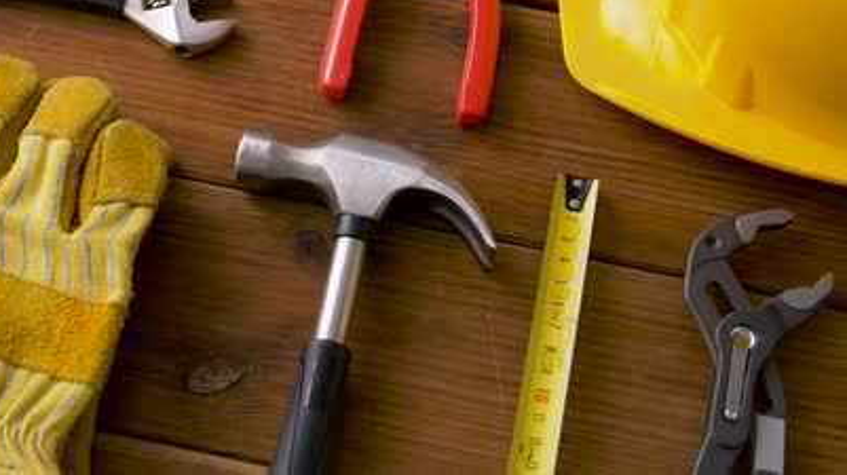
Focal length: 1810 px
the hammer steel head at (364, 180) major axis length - 12 centimetres
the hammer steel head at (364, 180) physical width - 4 centimetres
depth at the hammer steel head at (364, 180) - 83 centimetres
